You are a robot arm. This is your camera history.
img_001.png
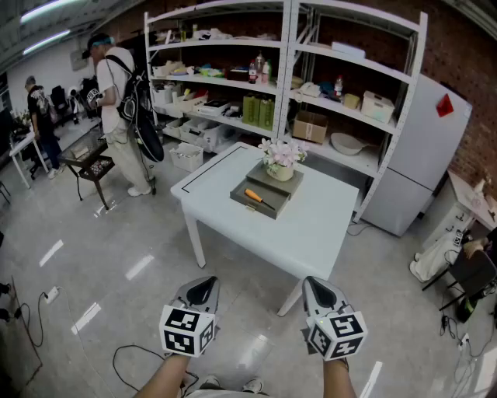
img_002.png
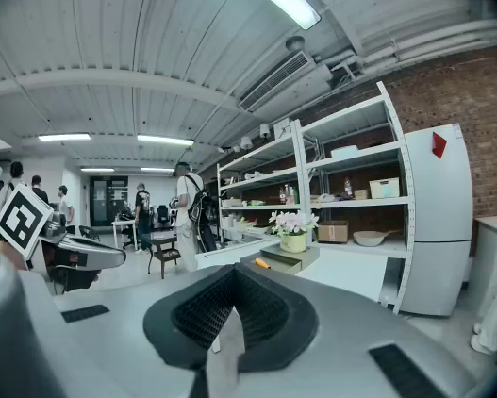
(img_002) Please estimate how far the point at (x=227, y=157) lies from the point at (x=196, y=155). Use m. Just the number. 1.36
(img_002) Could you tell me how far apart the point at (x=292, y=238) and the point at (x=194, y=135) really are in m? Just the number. 3.41
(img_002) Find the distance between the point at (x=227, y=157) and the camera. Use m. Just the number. 4.03
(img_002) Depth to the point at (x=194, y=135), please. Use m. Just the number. 3.17
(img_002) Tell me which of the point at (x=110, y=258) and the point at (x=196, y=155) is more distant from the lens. point at (x=196, y=155)
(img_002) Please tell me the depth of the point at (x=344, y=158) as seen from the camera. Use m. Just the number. 1.16
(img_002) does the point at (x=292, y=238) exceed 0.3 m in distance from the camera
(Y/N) Y.
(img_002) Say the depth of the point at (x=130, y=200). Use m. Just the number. 4.85
